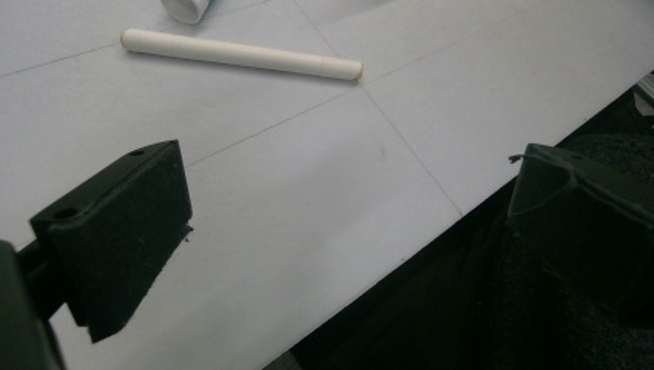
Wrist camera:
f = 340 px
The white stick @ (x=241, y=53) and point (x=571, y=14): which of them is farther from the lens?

Point (x=571, y=14).

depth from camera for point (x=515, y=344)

Around 21.2 centimeters.

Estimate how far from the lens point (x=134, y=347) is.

Around 14.4 centimeters.

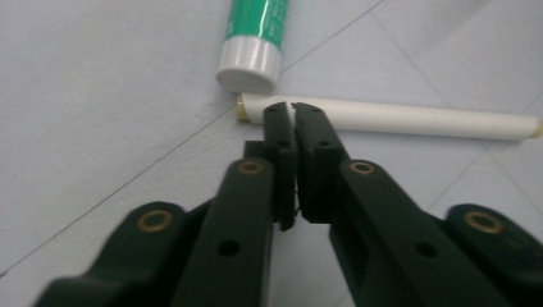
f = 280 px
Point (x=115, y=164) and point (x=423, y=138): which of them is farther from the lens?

Point (x=423, y=138).

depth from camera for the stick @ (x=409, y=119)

Around 12.8 centimeters.

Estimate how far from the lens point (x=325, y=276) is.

Around 11.7 centimeters.

